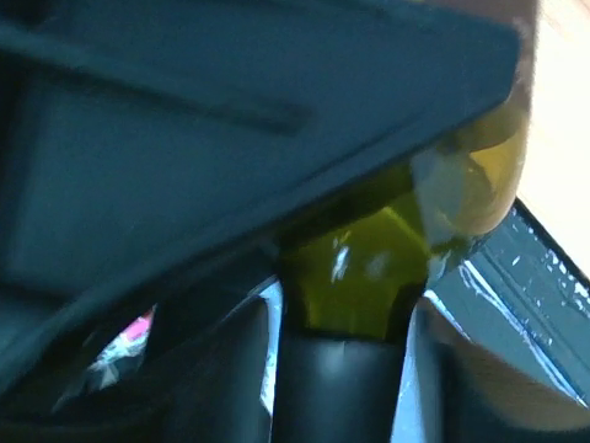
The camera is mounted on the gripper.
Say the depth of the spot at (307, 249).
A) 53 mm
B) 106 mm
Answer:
B)
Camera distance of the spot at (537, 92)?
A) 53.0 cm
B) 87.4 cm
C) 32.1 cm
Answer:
C)
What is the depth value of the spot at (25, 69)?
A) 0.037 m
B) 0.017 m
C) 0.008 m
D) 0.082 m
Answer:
D)
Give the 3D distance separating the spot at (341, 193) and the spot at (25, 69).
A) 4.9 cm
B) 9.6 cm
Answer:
A)
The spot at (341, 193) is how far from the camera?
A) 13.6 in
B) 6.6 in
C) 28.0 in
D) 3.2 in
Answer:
D)
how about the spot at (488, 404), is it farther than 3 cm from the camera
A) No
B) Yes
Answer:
B)
